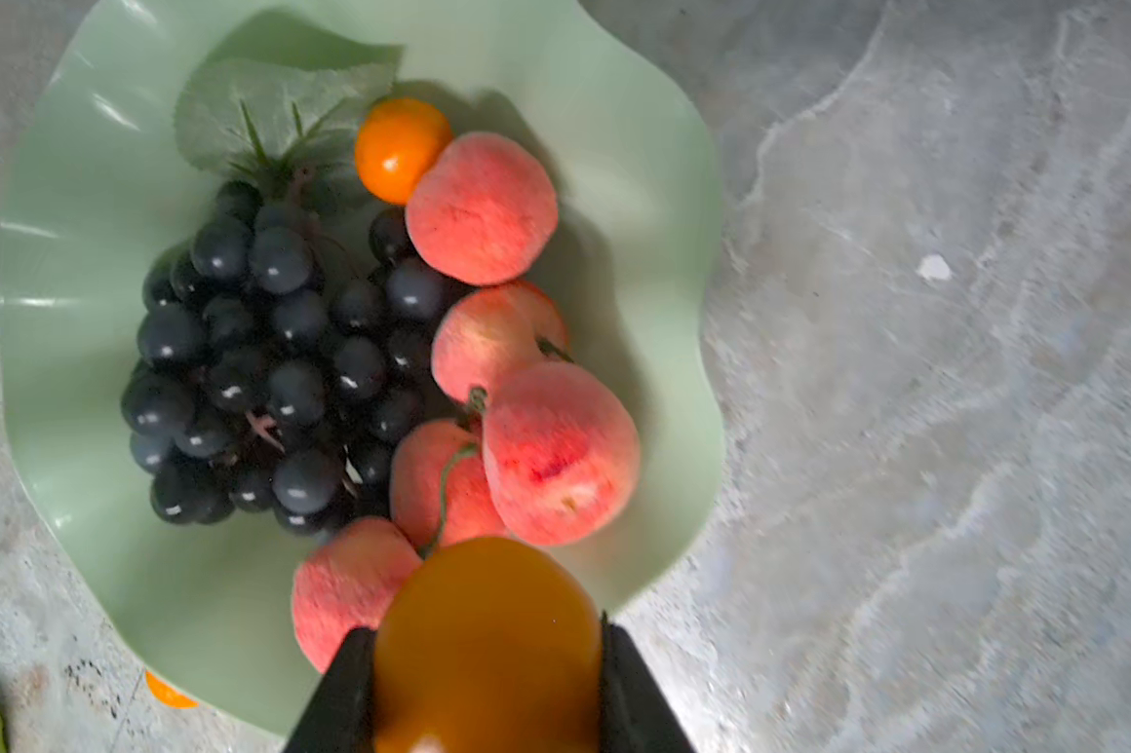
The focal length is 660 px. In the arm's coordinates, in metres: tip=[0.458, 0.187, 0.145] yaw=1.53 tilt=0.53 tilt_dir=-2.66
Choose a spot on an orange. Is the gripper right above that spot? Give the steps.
Orange: pixel (487, 684)
Going straight down, the gripper lands at: (475, 663)
Offset right in the picture: about 0.007 m
Offset up in the picture: about 0.007 m, ignoring height (the point only appears below the landing spot because of the viewpoint)
Picture right, in the arm's axes = (cos(yaw), sin(yaw)) = (cos(1.53), sin(1.53)) = (0.041, 0.999)
Picture up, in the arm's axes = (-sin(yaw), cos(yaw)) = (-0.999, 0.041)
Move = offset right * picture right + offset up * picture up = 0.007 * (0.041, 0.999) + 0.007 * (-0.999, 0.041) = (-0.007, 0.007) m
New position = tip + move = (0.458, 0.187) + (-0.007, 0.007) = (0.451, 0.194) m
Length of the move = sqrt((-0.007)^2 + 0.007^2) = 0.010 m
Lined up (within 0.02 m)? 0.010 < 0.02, so yes
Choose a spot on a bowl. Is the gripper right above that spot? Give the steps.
Bowl: pixel (88, 197)
Going straight down, the gripper lands at: (475, 663)
Offset right in the picture: about -0.156 m
Offset up in the picture: about 0.076 m
Picture right, in the arm's axes = (cos(yaw), sin(yaw)) = (cos(1.53), sin(1.53)) = (0.041, 0.999)
Picture up, in the arm's axes = (-sin(yaw), cos(yaw)) = (-0.999, 0.041)
Move = offset right * picture right + offset up * picture up = -0.156 * (0.041, 0.999) + 0.076 * (-0.999, 0.041) = (-0.082, -0.153) m
New position = tip + move = (0.458, 0.187) + (-0.082, -0.153) = (0.376, 0.034) m
Length of the move = sqrt((-0.082)^2 + (-0.153)^2) = 0.174 m
Lined up (within 0.02 m)? 0.174 >= 0.02, so no
